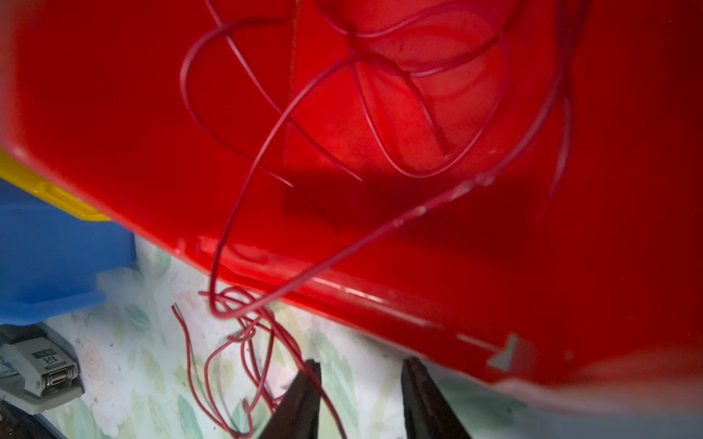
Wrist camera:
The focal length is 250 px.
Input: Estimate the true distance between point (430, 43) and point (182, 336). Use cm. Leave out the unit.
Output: 20.7
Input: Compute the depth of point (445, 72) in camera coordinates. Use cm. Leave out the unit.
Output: 8.5
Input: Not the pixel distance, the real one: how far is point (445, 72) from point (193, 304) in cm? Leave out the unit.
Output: 18.1
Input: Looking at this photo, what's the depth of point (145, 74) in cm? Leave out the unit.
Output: 6.5
